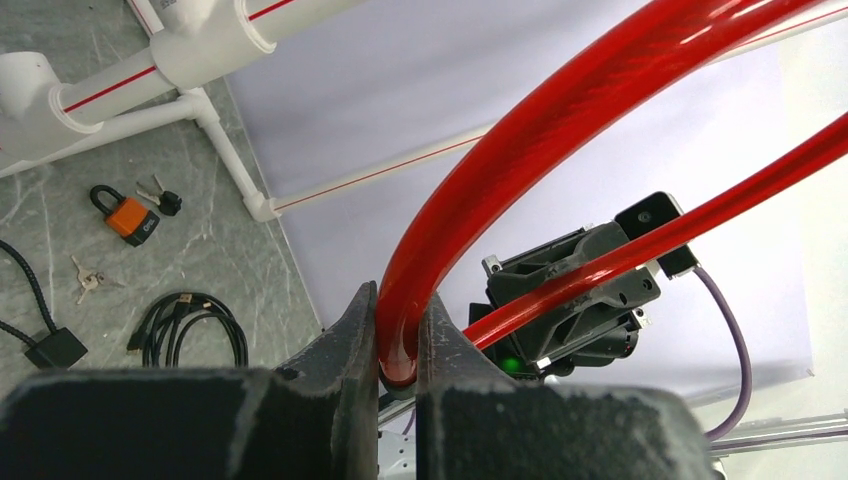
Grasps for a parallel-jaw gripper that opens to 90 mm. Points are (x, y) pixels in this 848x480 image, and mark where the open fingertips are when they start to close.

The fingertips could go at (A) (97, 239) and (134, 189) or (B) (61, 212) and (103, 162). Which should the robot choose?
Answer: A

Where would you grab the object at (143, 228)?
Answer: [[116, 248], [128, 193]]

